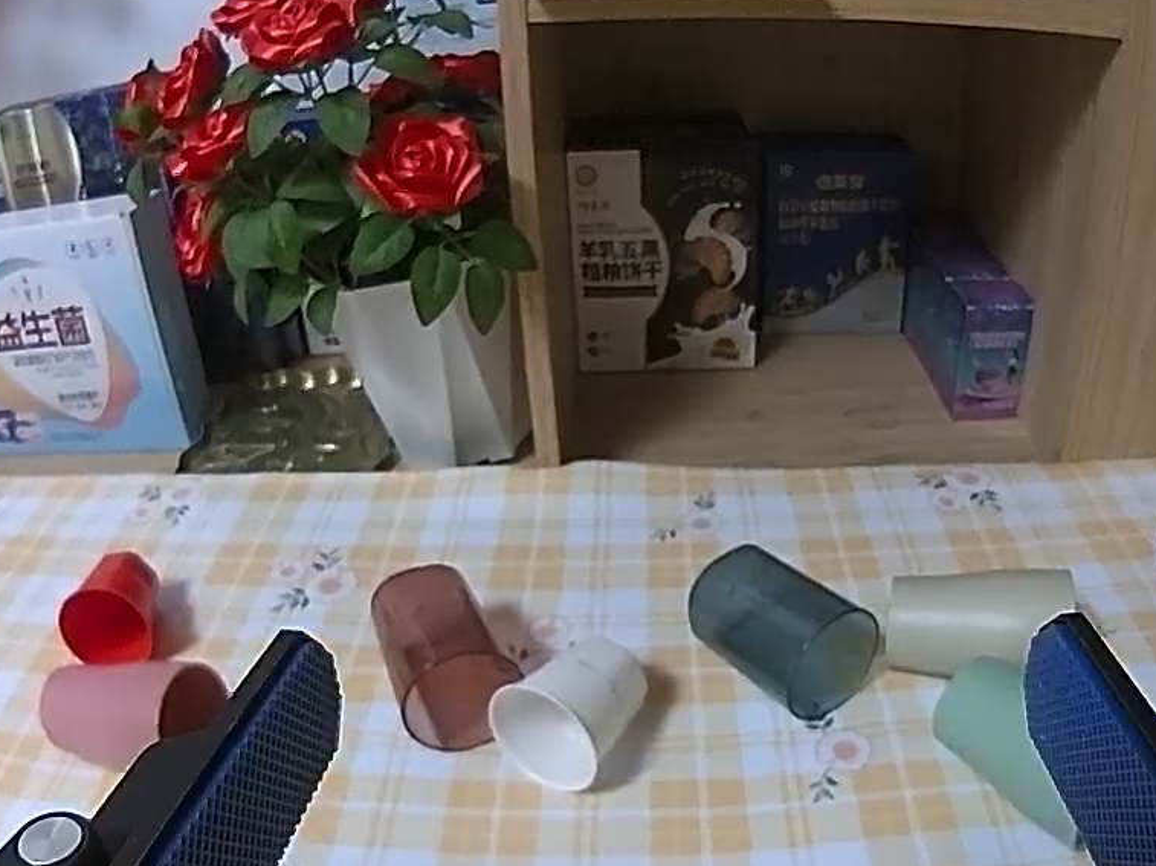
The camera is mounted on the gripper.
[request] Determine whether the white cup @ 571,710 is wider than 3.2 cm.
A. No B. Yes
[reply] B
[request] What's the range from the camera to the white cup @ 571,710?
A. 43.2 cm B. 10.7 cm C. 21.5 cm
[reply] A
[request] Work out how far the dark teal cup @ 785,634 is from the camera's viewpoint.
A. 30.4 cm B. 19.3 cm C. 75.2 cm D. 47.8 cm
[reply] D
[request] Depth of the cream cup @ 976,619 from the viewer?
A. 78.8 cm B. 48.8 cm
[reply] B
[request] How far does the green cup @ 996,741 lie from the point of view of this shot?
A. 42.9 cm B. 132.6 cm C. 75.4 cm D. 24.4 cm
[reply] A
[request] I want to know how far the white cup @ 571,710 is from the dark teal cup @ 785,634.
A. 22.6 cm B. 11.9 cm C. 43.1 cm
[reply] B
